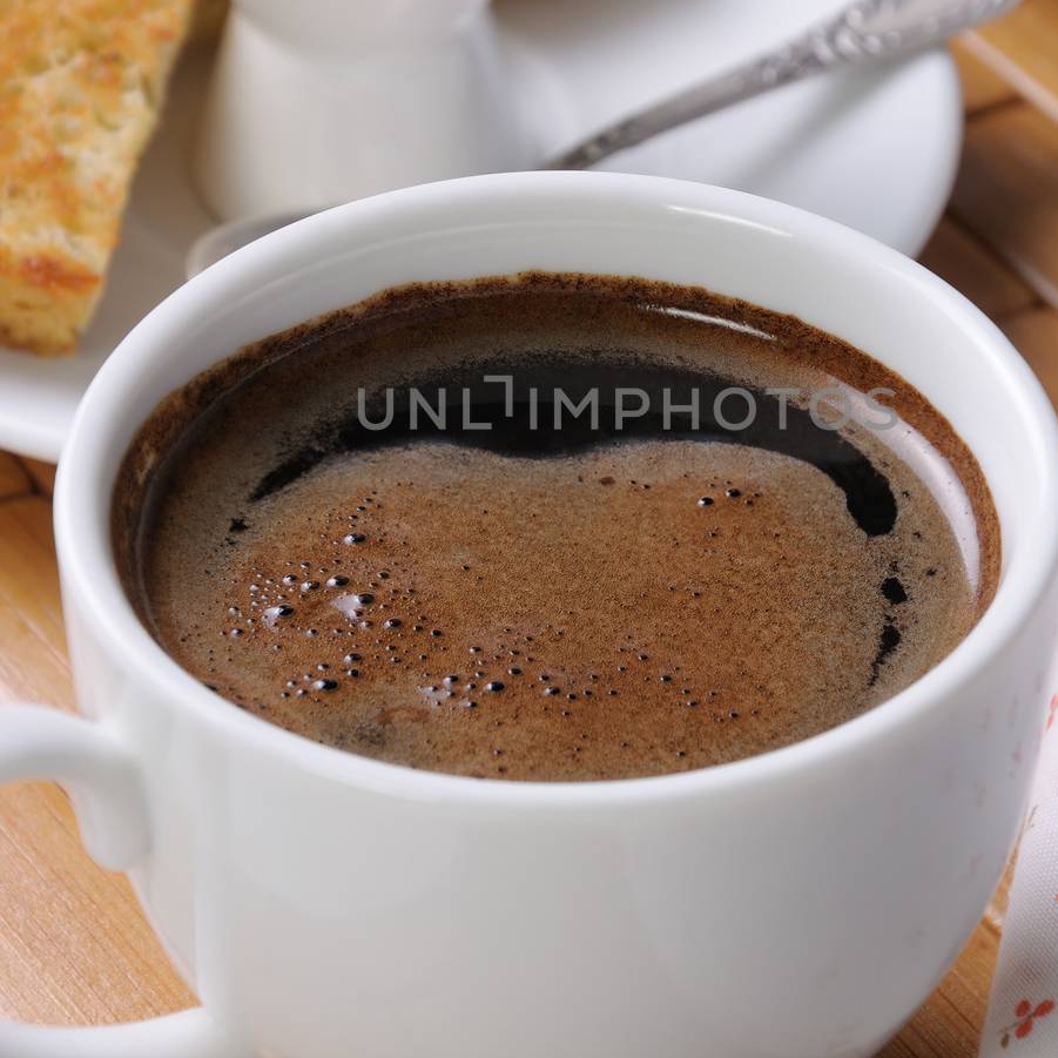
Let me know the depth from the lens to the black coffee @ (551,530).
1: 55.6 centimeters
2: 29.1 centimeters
2

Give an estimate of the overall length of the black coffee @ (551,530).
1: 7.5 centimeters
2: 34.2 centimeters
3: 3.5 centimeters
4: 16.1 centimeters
1

